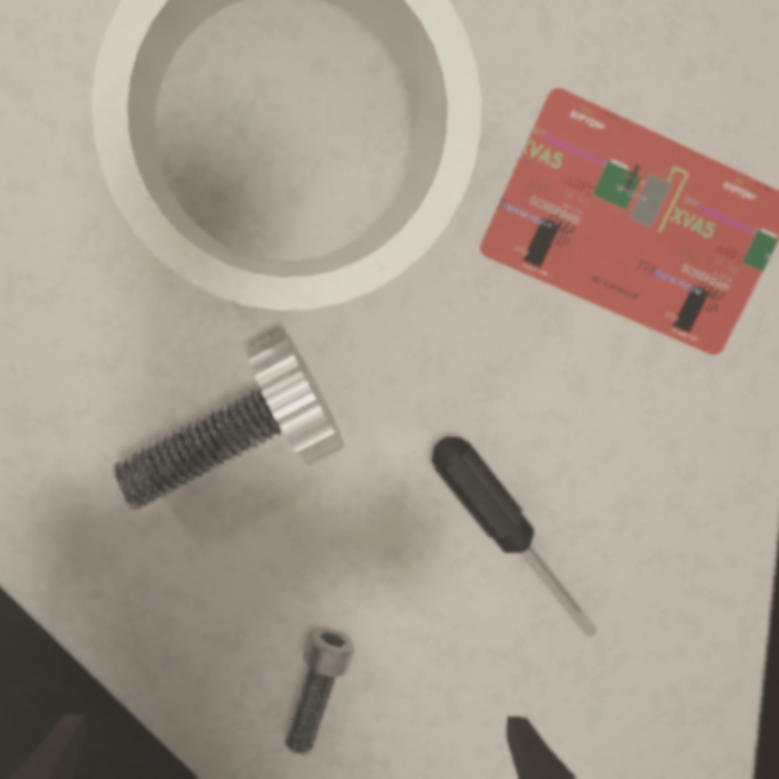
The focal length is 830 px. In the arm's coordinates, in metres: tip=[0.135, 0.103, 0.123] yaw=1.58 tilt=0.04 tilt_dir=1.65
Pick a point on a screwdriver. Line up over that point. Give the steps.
Screwdriver: pixel (498, 514)
Where the gripper would land: (283, 465)
Offset right in the image ≈ 0.066 m
Offset up in the image ≈ -0.013 m
Image right, in the arm's axes = (cos(yaw), sin(yaw)) = (cos(1.58), sin(1.58)) = (-0.009, 1.000)
Image up, in the arm's axes = (-sin(yaw), cos(yaw)) = (-1.000, -0.009)
Move = offset right · image right + offset up · image up = 0.066 · (-0.009, 1.000) + (-0.013) · (-1.000, -0.009) = (0.012, 0.066) m
Goal = tip + move = (0.135, 0.103) + (0.012, 0.066) = (0.147, 0.169) m
Distance to move = √(0.012² + 0.066²) = 0.067 m
Lined up before the move (within 0.02 m)? 0.067 ≥ 0.02, so no
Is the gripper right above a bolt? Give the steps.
Bolt: pixel (237, 428)
Where the gripper would land: (283, 465)
Offset right in the image ≈ -0.014 m
Offset up in the image ≈ 0.019 m
Image right, in the arm's axes = (cos(yaw), sin(yaw)) = (cos(1.58), sin(1.58)) = (-0.009, 1.000)
Image up, in the arm's axes = (-sin(yaw), cos(yaw)) = (-1.000, -0.009)
Move = offset right · image right + offset up · image up = -0.014 · (-0.009, 1.000) + 0.019 · (-1.000, -0.009) = (-0.019, -0.014) m
Goal = tip + move = (0.135, 0.103) + (-0.019, -0.014) = (0.116, 0.089) m
Distance to move = √((-0.019)² + (-0.014)²) = 0.024 m
Lined up (within 0.02 m)? 0.024 ≥ 0.02, so no
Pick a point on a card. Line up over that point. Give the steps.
Card: pixel (635, 222)
Where the gripper would land: (283, 465)
Offset right in the image ≈ 0.107 m
Offset up in the image ≈ 0.077 m
Image right, in the arm's axes = (cos(yaw), sin(yaw)) = (cos(1.58), sin(1.58)) = (-0.009, 1.000)
Image up, in the arm's axes = (-sin(yaw), cos(yaw)) = (-1.000, -0.009)
Move = offset right · image right + offset up · image up = 0.107 · (-0.009, 1.000) + 0.077 · (-1.000, -0.009) = (-0.078, 0.106) m
Goal = tip + move = (0.135, 0.103) + (-0.078, 0.106) = (0.057, 0.209) m
Distance to move = √((-0.078)² + 0.106²) = 0.132 m
Lined up before the move (within 0.02 m)? 0.132 ≥ 0.02, so no
